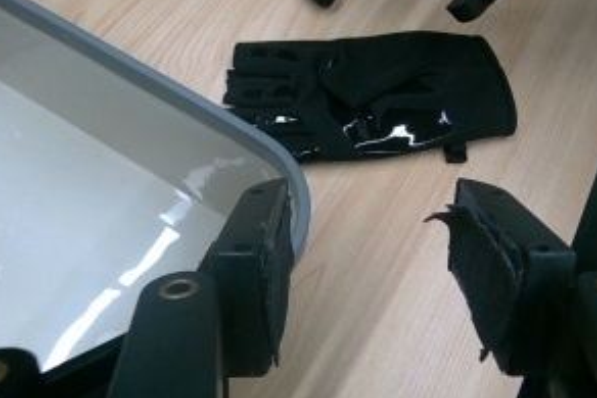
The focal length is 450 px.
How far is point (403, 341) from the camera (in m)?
0.240
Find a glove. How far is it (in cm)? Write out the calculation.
Location: (397, 94)
Edges: (232, 106), (507, 88)
Apparent span = sqrt((507 - 232)^2 + (106 - 88)^2) = 276 px
Real span ≈ 18.1 cm
Distance from the camera = focal length * real span / apparent span = 450 * 18.1 / 276 = 29.5 cm
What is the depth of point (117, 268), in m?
0.233
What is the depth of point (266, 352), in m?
0.085
